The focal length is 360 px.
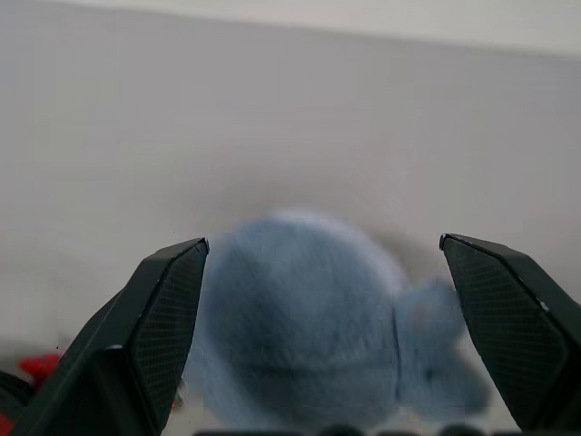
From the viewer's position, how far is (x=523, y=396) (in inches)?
2.75

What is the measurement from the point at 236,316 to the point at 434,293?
5.6 centimetres

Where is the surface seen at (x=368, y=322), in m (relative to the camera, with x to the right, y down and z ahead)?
(0.024, 0.031, 0.104)

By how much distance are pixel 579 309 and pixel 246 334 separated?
0.253 ft

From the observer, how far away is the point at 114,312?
0.212ft

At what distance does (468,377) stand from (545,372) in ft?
0.105

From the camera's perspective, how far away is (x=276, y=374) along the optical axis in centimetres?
9.9

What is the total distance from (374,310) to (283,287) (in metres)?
0.028

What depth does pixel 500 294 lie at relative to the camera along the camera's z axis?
77mm

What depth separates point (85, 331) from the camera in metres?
0.063

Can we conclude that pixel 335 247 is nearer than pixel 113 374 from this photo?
No

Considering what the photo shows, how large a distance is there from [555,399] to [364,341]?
47 millimetres

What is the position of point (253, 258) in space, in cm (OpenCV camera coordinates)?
(-0.9, 1.2, 10.6)

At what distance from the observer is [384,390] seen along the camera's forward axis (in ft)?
0.328

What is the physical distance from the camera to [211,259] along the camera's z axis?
0.370ft

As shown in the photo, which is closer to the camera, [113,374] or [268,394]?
[113,374]

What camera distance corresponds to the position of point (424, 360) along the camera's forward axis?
9.2 centimetres

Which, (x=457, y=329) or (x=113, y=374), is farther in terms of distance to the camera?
(x=457, y=329)

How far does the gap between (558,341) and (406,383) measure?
45mm

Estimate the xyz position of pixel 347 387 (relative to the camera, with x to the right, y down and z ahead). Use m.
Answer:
(0.017, 0.047, 0.099)

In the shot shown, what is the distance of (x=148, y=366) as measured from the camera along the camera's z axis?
65mm
